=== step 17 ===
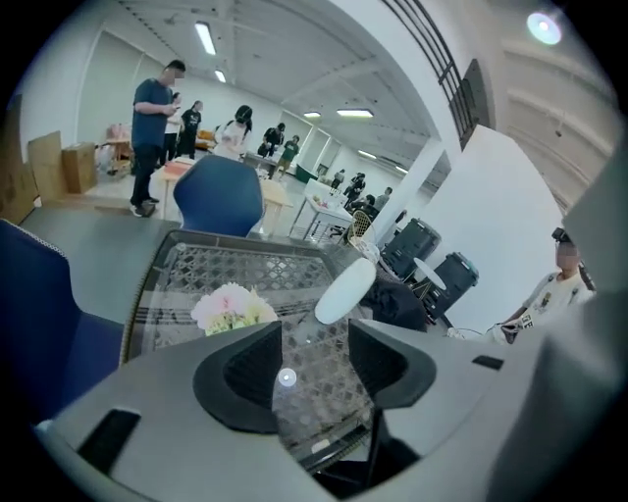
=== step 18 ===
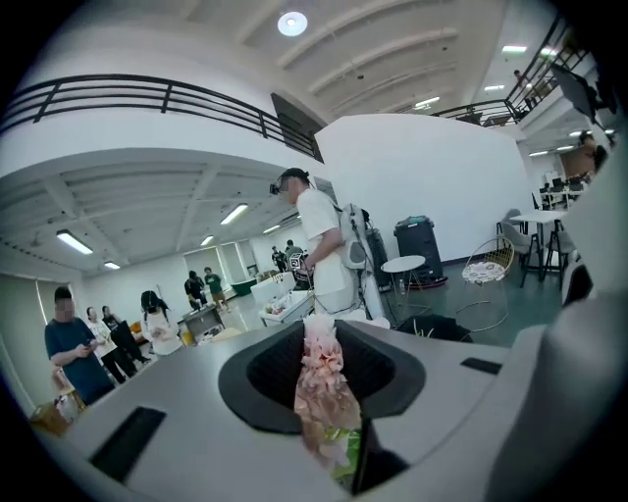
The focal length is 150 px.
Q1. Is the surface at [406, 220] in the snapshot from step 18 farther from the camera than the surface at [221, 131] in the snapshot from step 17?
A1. yes

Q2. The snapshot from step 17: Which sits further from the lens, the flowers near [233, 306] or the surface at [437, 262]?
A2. surface at [437, 262]

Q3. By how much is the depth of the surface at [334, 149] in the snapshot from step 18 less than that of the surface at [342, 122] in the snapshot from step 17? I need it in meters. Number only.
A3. 0.97

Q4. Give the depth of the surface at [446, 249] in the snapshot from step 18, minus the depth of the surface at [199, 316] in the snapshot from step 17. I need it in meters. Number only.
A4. 2.05

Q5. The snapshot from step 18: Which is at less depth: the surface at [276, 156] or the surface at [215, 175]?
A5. surface at [215, 175]

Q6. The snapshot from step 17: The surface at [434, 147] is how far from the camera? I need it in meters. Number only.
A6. 1.75

